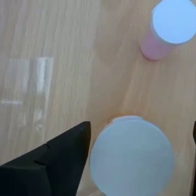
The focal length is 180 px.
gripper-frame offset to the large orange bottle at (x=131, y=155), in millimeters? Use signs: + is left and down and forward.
[6, 3, -20]
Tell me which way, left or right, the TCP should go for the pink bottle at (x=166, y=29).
right
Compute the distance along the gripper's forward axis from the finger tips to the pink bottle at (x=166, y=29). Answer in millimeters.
7
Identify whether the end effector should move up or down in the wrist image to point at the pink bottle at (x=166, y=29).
up
